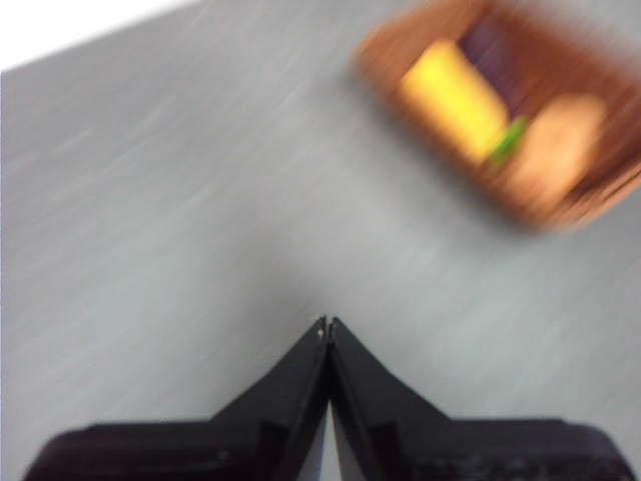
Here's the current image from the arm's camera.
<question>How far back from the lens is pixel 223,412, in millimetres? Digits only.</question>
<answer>82</answer>
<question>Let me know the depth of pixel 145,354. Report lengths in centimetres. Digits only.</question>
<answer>38.1</answer>
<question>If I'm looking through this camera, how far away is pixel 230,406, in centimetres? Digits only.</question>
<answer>8.3</answer>
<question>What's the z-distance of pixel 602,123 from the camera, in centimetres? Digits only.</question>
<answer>44.4</answer>
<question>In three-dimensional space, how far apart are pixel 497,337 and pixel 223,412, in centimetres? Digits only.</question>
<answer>32.3</answer>
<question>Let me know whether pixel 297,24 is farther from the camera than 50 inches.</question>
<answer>No.</answer>
